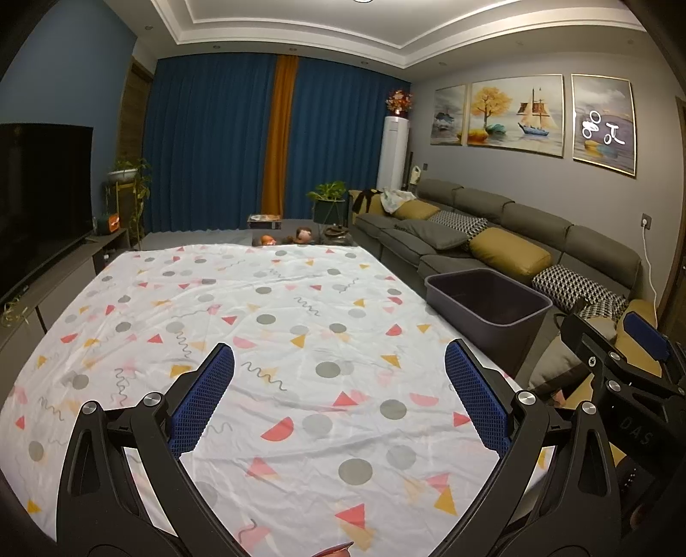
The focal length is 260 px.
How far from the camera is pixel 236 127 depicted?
2698 millimetres

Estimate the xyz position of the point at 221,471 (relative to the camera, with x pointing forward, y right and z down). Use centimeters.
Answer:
(16.9, -10.8, 18.2)

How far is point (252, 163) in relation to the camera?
116.68 inches

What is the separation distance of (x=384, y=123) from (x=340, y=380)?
380.3cm

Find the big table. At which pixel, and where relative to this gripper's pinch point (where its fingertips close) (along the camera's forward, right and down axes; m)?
(279, 325), offset (0.275, -0.097, 0.049)

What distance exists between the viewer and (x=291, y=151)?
3.070 m

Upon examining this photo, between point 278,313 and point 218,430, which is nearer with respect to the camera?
point 218,430

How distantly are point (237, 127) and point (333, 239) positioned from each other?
258.7cm

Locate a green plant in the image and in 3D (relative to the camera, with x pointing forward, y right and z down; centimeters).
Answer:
[128, 171], at (157.1, -182.2, -87.7)

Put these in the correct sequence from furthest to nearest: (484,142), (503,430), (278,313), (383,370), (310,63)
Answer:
(310,63)
(484,142)
(278,313)
(383,370)
(503,430)

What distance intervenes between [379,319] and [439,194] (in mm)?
2590

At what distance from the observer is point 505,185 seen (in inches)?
78.91

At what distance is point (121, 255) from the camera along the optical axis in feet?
1.877

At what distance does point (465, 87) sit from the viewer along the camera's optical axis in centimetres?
218.5

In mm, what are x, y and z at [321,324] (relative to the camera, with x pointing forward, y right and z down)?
(424, -31, 85)

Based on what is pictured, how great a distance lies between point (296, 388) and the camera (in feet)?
0.951

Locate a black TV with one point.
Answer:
(40, 206)

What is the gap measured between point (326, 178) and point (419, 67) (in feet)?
6.693

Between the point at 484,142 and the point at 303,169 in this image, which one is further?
the point at 303,169

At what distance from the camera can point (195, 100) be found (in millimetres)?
2349
